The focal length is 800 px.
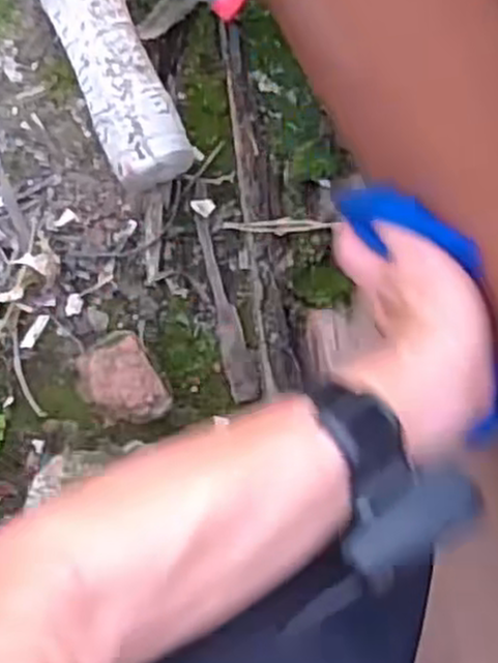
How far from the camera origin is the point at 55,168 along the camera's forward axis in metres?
0.671

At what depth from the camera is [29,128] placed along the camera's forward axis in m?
0.666

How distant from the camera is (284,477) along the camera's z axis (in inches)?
14.15

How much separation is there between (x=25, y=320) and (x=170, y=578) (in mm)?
387

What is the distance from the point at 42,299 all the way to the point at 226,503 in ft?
1.219

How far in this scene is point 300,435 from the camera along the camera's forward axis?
366 mm

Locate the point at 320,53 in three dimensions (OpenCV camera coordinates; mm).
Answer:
(46, -181, 523)

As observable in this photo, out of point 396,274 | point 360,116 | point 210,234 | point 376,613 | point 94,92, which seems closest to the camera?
point 376,613

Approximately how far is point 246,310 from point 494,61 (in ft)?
1.266

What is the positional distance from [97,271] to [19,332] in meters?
0.083

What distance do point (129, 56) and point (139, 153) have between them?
0.260 ft

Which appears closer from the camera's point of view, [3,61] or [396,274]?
[396,274]

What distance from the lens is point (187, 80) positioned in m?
0.692

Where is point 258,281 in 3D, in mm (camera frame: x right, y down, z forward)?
(8, -44, 705)

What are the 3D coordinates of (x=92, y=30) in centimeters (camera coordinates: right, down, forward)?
(-12.2, -23.5, 62.0)

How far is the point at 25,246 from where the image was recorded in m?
0.629

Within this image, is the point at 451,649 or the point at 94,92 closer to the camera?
the point at 94,92

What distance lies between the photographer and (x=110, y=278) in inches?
26.60

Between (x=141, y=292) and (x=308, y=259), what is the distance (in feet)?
0.486

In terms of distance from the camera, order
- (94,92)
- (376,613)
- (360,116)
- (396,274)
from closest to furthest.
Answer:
1. (376,613)
2. (396,274)
3. (360,116)
4. (94,92)

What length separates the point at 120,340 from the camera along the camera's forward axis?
0.630 m

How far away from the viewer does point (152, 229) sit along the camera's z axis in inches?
26.80

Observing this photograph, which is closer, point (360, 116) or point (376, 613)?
point (376, 613)
